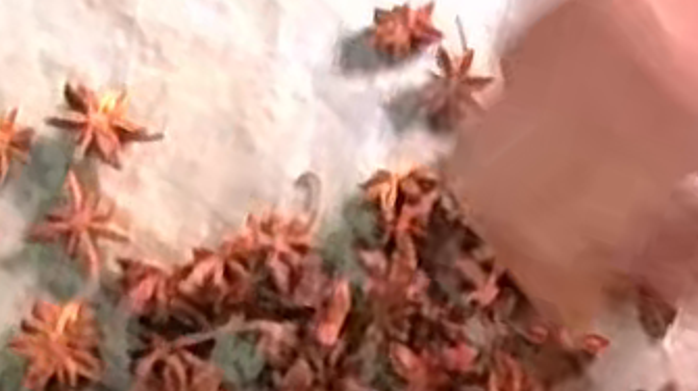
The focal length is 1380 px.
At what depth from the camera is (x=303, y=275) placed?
40.3 centimetres

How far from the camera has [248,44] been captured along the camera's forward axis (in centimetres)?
44.4

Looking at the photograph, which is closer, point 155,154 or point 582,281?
point 582,281

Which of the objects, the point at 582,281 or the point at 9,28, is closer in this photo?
the point at 582,281

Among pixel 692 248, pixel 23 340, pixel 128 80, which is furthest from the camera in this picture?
pixel 128 80

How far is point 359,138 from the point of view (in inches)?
17.06

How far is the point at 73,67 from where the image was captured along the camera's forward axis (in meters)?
0.438

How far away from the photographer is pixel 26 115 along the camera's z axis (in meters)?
0.432

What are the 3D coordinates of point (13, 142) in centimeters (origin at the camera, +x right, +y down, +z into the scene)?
(-10.2, -1.6, 41.9)

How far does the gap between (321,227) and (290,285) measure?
30mm

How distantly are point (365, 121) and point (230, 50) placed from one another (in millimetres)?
50

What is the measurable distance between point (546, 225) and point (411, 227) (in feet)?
0.368

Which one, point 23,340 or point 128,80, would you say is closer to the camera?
point 23,340

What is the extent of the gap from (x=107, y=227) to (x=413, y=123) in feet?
0.331

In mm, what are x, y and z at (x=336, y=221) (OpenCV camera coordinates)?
(-4, 8, 425)

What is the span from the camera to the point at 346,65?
0.442 meters

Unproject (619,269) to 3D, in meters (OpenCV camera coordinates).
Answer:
(0.060, 0.016, 0.305)

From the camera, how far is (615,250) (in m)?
0.300

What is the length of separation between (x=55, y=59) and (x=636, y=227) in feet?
0.716

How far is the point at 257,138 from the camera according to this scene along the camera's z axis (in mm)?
434

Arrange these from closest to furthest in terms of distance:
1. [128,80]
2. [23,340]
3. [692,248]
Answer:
[692,248]
[23,340]
[128,80]

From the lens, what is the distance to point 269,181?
431 mm

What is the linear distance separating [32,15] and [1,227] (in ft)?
0.236
